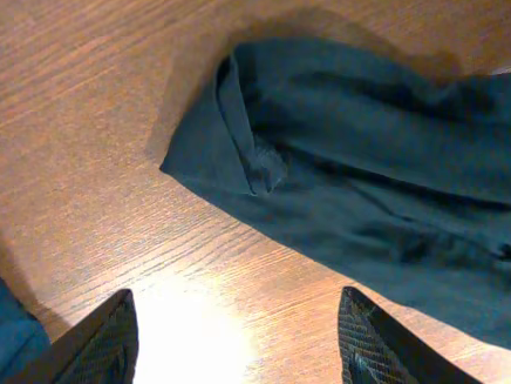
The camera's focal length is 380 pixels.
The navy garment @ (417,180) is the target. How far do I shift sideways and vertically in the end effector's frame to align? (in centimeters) 12.3 to the right, 4.7 down
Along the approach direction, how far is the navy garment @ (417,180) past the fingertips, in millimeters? 162
